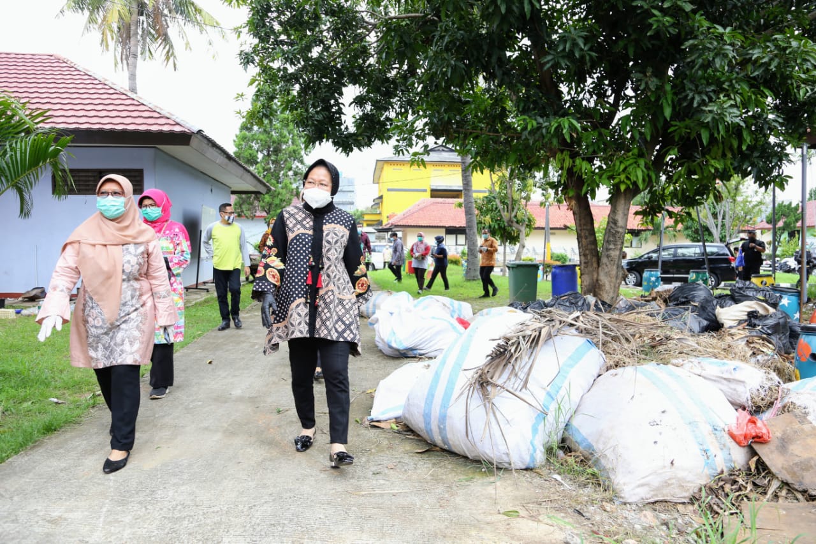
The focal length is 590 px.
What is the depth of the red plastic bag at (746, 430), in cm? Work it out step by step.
Edge pixels: (736, 417), (770, 439)
Actual size ~ 20.4 cm
Size in the image = sqrt((770 - 736)**2 + (439 - 417)**2) = 40 px
Depth = focal length * actual size / size in the image = 590 * 20.4 / 40 = 300.9 cm
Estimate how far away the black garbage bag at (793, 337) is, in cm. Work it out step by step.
Edge pixels: (791, 319), (792, 351)
Actual size ~ 27.4 cm
Size in the image = sqrt((792 - 791)**2 + (351 - 319)**2) = 32 px
Depth = focal length * actual size / size in the image = 590 * 27.4 / 32 = 505.2 cm
